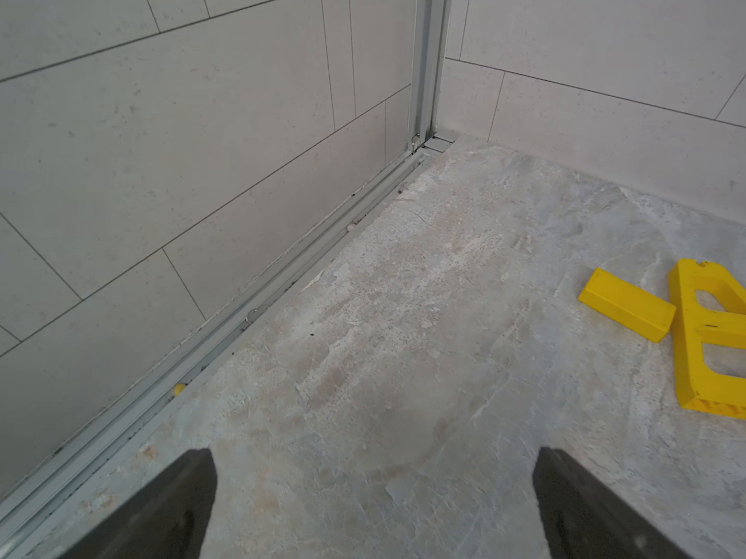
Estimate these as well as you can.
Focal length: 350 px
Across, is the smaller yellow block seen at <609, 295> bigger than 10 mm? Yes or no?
yes
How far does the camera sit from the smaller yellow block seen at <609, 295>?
Around 270 mm.
